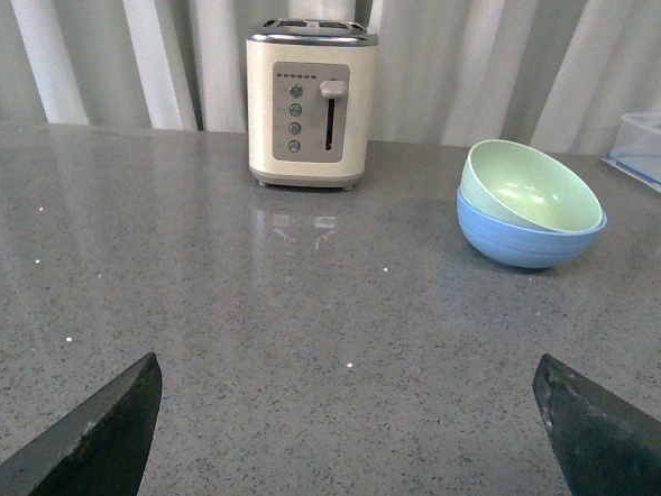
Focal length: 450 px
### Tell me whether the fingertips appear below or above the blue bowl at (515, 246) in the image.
below

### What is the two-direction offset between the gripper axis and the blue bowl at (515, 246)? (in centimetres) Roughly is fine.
right 18cm / down 10cm

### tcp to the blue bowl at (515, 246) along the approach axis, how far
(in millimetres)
274mm

